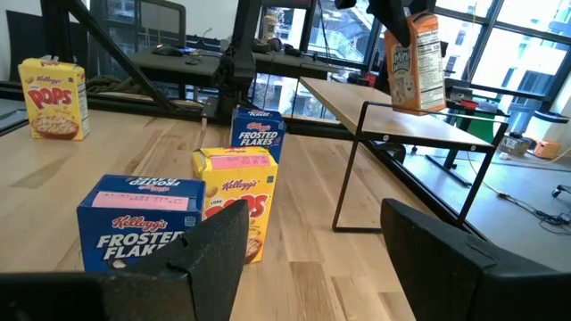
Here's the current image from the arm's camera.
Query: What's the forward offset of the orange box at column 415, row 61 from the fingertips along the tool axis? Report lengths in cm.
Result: 31.4 centimetres.
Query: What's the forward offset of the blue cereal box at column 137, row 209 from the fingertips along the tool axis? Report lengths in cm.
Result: 6.0 centimetres.
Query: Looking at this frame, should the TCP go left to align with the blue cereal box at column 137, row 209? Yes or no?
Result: Yes.
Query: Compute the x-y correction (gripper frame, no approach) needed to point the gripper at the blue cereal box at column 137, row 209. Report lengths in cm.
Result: Left: 10.5 centimetres / down: 3.5 centimetres.
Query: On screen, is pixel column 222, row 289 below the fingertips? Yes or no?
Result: Yes.
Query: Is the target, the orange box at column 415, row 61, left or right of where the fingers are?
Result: Right.
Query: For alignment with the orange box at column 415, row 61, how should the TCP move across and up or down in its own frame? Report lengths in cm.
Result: Right: 15.6 centimetres / up: 4.6 centimetres.
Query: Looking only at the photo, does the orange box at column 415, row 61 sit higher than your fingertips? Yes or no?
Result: Yes.
